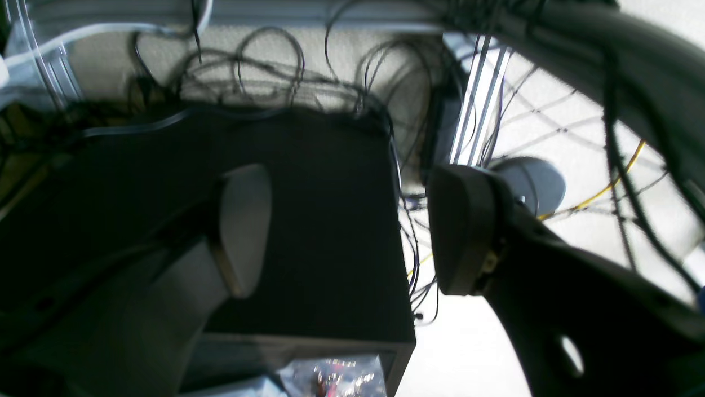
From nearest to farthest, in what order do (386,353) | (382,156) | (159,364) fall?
(159,364), (386,353), (382,156)

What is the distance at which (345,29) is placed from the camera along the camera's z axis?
0.560 m

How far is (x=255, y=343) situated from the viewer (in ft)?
0.845

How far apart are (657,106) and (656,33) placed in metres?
0.071

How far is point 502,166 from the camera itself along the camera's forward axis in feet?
2.253

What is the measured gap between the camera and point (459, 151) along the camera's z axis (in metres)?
0.639

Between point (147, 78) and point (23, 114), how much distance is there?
0.757ft

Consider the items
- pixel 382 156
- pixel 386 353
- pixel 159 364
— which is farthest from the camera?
pixel 382 156

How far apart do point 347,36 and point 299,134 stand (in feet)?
0.663

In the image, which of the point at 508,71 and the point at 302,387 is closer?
the point at 302,387

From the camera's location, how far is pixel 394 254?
34.2 cm

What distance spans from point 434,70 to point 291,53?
0.275 m

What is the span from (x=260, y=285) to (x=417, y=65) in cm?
49.5

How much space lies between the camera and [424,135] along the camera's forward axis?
65.5cm

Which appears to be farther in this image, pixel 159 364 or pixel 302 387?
pixel 302 387

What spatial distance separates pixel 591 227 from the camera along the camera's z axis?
787 millimetres

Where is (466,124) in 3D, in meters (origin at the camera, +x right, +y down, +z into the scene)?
(0.227, -0.145, 0.604)

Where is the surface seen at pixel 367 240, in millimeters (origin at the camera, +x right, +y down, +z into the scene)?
(17, 49, 354)

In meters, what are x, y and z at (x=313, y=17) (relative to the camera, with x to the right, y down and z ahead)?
(-0.062, -0.293, 0.499)

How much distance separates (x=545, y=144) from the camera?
667mm

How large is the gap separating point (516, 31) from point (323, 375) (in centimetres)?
44.4

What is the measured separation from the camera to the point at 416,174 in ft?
2.321
